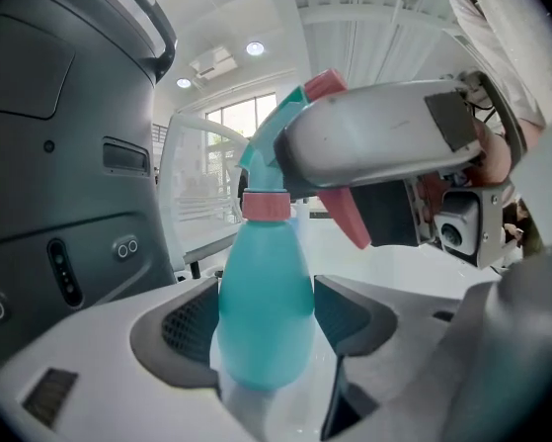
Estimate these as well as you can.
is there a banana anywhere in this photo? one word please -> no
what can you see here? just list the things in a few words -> spray bottle, gripper jaws, robot parts, window, ceiling lights
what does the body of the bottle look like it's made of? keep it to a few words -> plastic
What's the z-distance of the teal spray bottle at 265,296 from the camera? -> 94 mm
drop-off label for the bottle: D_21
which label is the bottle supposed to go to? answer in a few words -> D_21
